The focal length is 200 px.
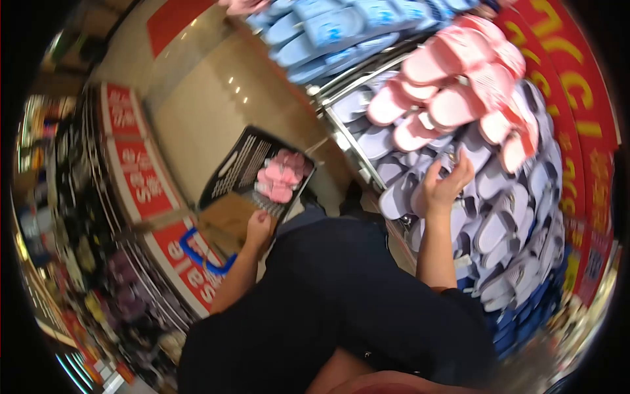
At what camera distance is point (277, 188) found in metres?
1.258

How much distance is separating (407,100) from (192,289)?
1.406 meters

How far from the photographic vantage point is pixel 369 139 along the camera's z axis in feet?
1.698

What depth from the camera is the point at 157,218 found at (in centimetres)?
103.7

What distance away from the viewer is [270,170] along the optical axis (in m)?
1.217

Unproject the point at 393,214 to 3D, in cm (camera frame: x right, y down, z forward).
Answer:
(18.5, 4.4, 48.4)

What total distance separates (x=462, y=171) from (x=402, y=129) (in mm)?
192

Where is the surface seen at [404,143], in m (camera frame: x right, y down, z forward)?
(0.204, -0.130, 0.448)

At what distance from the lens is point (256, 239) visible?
1.727ft

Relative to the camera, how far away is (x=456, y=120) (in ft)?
1.119

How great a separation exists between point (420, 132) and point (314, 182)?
107.7 centimetres

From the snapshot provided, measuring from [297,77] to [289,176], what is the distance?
0.765m

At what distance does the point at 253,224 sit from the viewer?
0.559 m

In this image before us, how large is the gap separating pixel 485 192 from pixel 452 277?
268mm

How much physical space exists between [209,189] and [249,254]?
0.494 metres

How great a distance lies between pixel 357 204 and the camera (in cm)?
124.8

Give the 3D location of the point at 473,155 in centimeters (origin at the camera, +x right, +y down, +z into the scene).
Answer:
(38.2, -10.3, 39.1)

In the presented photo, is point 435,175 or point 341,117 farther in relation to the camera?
point 341,117

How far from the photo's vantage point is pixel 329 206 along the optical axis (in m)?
1.354
